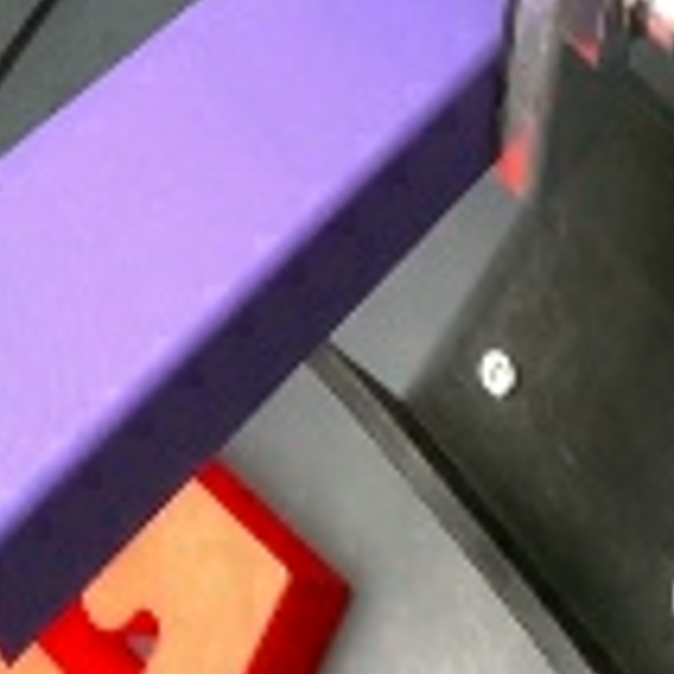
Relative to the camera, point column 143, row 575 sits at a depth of 30cm.
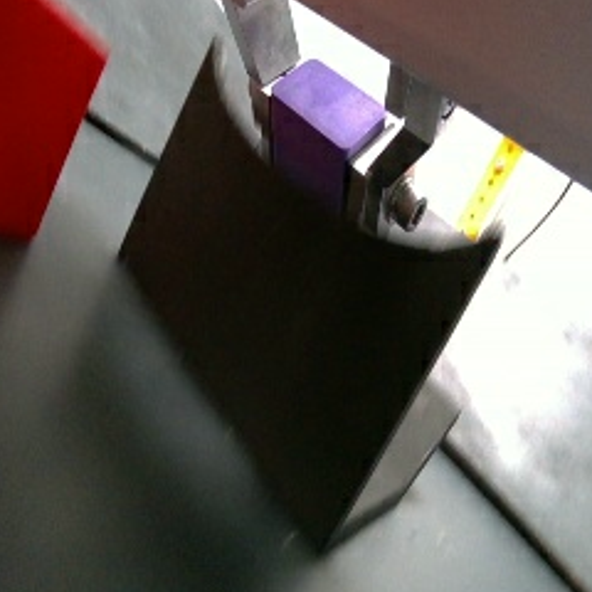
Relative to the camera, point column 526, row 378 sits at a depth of 33cm.
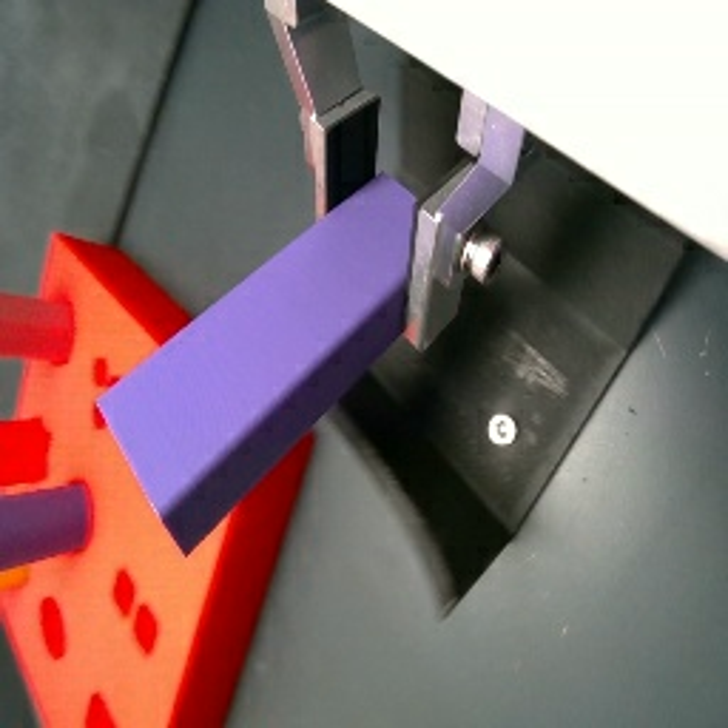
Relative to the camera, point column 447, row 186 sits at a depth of 13cm.
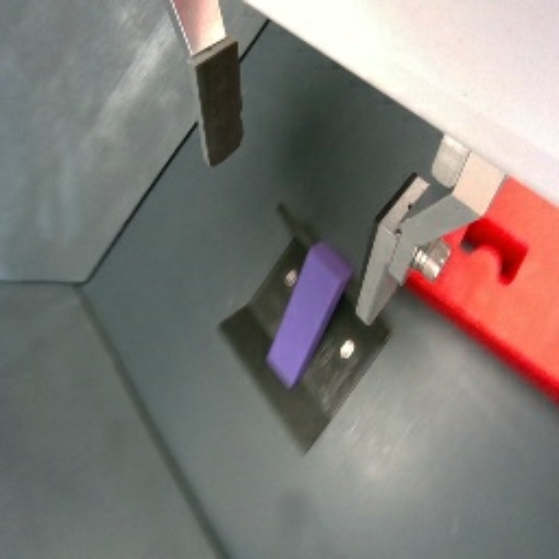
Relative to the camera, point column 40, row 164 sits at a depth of 38cm.
